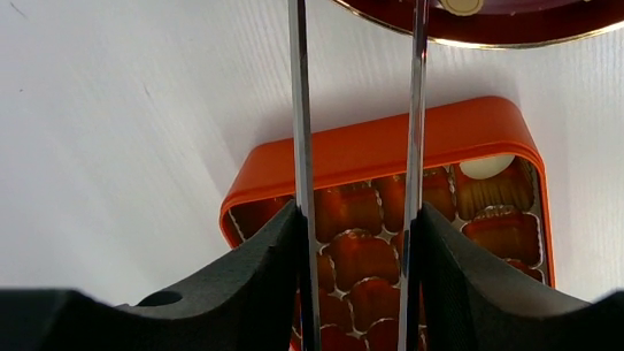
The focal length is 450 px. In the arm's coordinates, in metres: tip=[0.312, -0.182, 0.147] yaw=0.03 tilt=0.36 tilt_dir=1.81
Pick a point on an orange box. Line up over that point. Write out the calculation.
Orange box: pixel (380, 127)
Where the gripper would land: (378, 73)
Error right in the picture ≈ 0.003 m
Error up in the picture ≈ -0.030 m
Picture right, in the arm's axes = (cos(yaw), sin(yaw)) = (cos(0.03), sin(0.03)) = (1.000, 0.030)
Picture up, in the arm's axes = (-sin(yaw), cos(yaw)) = (-0.030, 1.000)
Move = error right × picture right + error up × picture up = 0.003 × (1.000, 0.030) + (-0.030) × (-0.030, 1.000) = (0.004, -0.030) m
Goal = tip + move = (0.312, -0.182) + (0.004, -0.030) = (0.316, -0.212) m
Length of the move = √(0.004² + (-0.030)²) = 0.030 m
Lined up to begin with (within 0.02 m)? 0.030 ≥ 0.02, so no
